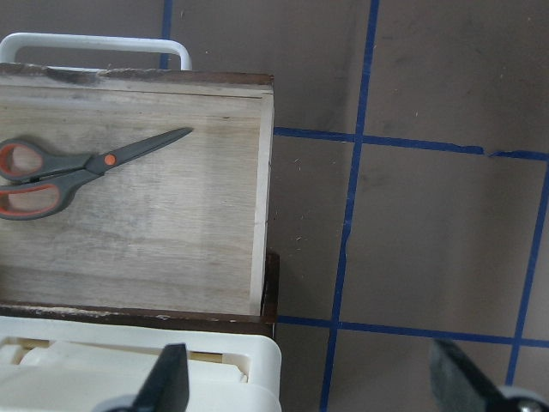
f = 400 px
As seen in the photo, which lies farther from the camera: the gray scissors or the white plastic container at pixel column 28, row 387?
The gray scissors
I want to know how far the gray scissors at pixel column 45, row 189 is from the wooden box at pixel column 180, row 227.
13 centimetres
